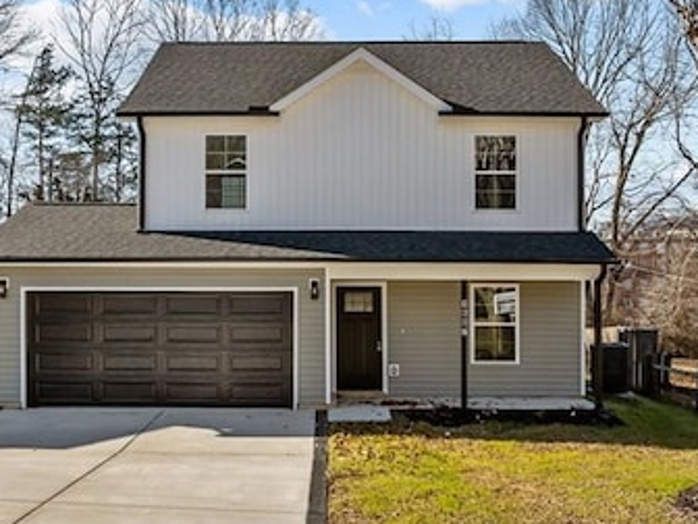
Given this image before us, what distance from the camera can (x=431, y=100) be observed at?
1383 cm

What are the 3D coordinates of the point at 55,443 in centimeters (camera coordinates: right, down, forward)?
(-402, 248, 1033)

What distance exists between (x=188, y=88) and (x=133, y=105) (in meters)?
1.24

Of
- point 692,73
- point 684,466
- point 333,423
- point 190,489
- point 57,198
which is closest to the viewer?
point 190,489

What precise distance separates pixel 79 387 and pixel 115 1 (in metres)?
23.7

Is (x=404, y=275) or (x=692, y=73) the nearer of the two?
(x=404, y=275)

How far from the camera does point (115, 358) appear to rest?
42.9ft

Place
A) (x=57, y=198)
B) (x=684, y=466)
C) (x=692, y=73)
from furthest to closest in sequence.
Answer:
(x=57, y=198)
(x=692, y=73)
(x=684, y=466)

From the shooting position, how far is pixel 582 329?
14.1 metres

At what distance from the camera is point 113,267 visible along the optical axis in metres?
12.8

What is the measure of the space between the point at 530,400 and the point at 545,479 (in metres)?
4.68

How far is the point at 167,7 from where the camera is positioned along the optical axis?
33164mm

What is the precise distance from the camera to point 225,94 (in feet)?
47.5

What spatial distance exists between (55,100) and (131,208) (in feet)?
61.3

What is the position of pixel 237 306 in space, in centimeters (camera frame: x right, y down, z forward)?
(-192, 76, 1310)

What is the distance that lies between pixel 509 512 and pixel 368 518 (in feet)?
4.56

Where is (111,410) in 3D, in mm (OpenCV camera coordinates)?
(-4009, 2495, 12762)

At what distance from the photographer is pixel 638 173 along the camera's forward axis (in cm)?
2728

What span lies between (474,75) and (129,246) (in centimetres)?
747

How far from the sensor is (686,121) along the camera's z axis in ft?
84.6

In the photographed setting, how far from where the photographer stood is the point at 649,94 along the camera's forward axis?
26.6 metres

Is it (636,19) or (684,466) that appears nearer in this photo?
(684,466)

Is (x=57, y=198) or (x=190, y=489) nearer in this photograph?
(x=190, y=489)
